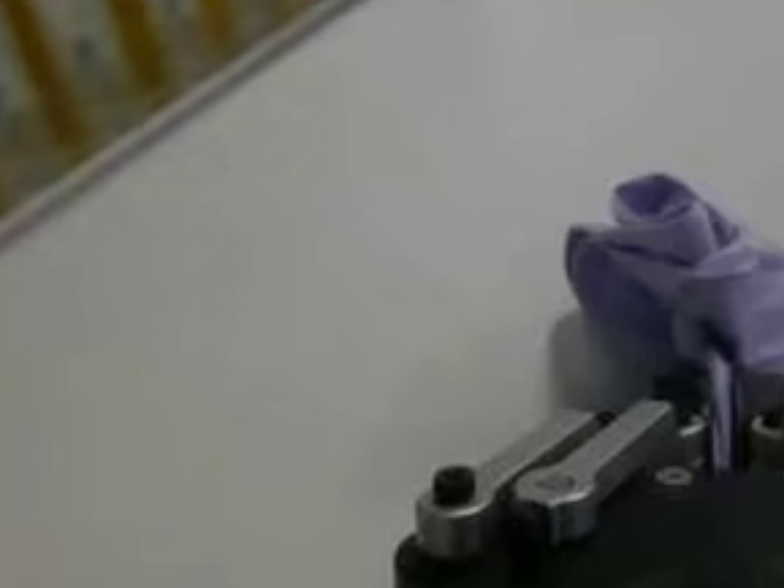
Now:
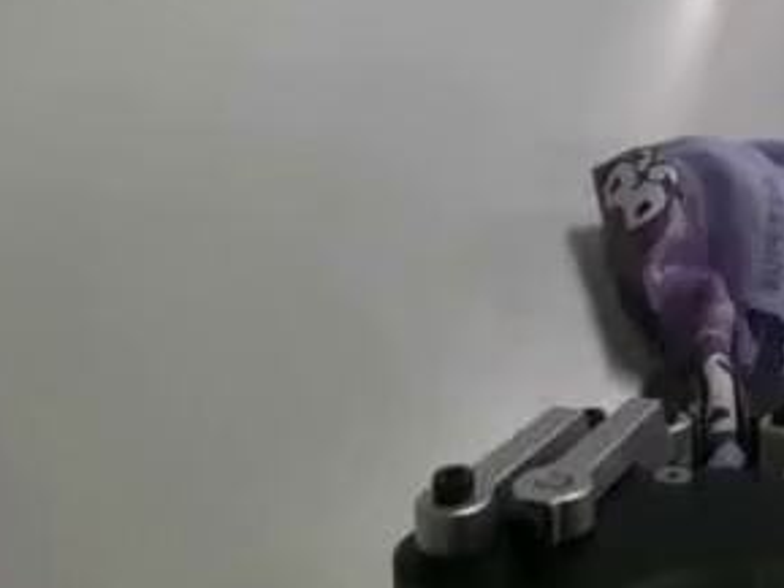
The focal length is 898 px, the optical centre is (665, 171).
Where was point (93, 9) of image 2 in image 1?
[553, 225]
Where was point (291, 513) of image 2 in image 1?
out of view
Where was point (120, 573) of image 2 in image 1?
out of view
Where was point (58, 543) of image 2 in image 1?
out of view
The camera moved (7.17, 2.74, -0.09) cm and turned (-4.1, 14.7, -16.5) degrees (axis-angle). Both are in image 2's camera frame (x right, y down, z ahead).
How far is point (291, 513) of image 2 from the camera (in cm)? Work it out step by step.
Same point in image 1: out of view, so can't triangulate
Depth ≈ 17.2 cm
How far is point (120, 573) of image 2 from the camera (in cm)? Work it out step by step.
Same point in image 1: out of view, so can't triangulate
Depth ≈ 15.4 cm
